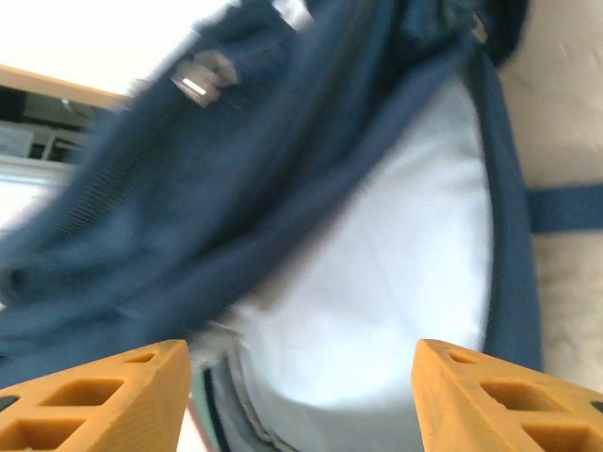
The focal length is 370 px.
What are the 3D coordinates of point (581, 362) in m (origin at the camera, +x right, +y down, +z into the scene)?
(0.143, 0.070, 0.187)

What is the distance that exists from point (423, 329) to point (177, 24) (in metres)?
0.473

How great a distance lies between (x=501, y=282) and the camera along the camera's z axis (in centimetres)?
15.4

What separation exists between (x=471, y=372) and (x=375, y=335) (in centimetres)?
17.4

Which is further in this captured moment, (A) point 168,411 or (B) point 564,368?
(B) point 564,368

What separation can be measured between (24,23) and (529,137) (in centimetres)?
55.2

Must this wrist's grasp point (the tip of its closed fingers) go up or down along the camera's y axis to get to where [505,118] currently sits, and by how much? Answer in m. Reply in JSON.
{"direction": "up", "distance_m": 0.087}

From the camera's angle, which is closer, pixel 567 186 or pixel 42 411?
pixel 42 411

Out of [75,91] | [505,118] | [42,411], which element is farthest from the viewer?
[75,91]

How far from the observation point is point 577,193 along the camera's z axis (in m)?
0.186

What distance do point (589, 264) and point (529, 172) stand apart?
0.057 meters

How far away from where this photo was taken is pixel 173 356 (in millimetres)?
83

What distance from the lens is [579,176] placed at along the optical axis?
0.191m

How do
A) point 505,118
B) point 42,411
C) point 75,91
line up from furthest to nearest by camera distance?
1. point 75,91
2. point 505,118
3. point 42,411

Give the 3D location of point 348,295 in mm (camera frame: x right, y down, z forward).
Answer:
(31, 49, 257)

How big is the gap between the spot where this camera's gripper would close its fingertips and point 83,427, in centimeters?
5.1

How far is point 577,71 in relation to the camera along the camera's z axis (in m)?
0.195

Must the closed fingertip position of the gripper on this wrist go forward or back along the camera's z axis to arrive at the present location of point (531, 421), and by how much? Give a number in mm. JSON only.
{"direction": "back", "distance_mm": 35}

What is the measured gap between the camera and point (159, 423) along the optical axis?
0.076 m

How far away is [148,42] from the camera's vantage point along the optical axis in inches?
19.61

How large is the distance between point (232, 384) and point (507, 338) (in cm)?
26.0

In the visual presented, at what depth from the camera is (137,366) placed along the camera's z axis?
0.247 ft

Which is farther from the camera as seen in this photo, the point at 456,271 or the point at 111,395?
the point at 456,271

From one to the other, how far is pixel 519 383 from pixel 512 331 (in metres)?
0.090

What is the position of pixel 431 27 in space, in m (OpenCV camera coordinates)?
(0.055, -0.085, 0.157)

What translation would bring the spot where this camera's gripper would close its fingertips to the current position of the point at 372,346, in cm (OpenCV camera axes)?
(4.5, 4.4, 14.8)

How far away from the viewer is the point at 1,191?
27.62 inches
